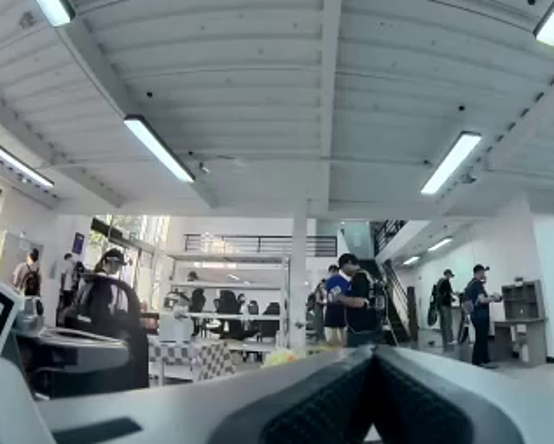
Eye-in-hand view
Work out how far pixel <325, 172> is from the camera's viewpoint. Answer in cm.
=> It's 315.3 cm away.
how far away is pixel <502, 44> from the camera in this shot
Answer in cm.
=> 122.5 cm from the camera.
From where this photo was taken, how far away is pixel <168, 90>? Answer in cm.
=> 240.4 cm from the camera.
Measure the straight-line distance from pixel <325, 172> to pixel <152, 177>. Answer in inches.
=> About 104.0 in apart.
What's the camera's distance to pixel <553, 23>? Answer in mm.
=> 682 mm, roughly.
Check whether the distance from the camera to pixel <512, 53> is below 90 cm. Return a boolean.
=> false
